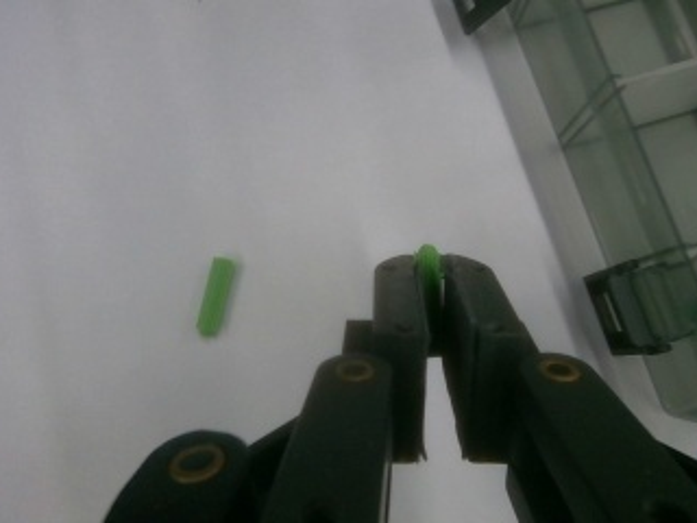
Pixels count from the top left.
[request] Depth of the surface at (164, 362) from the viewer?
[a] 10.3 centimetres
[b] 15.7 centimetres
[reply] [b]
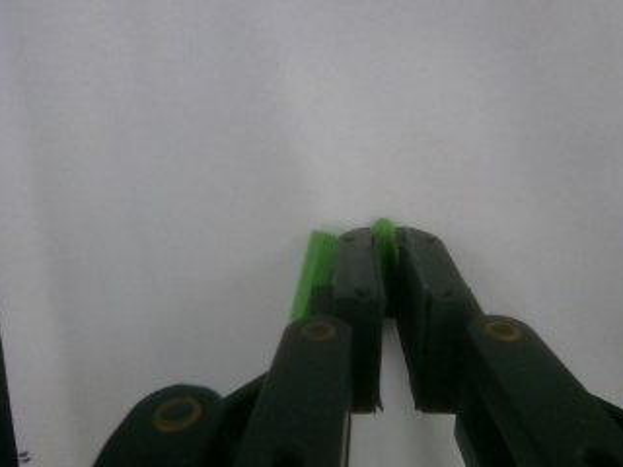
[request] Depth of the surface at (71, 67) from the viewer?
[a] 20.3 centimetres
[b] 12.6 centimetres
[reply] [b]
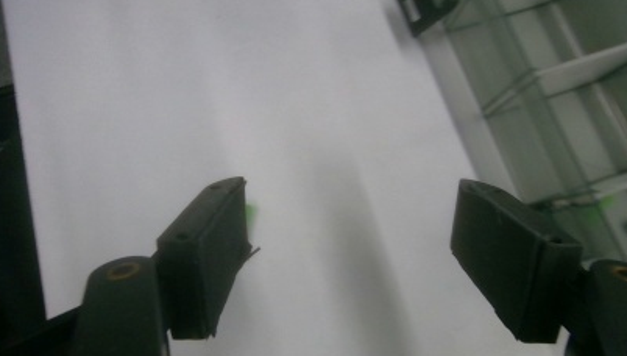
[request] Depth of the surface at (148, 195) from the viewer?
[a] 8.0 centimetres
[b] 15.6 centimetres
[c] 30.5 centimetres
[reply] [b]
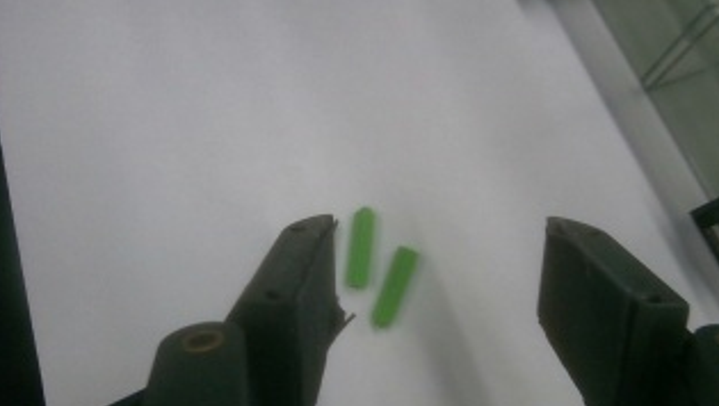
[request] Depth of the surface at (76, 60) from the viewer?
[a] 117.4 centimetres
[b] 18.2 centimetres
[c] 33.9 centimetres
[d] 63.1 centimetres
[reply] [b]
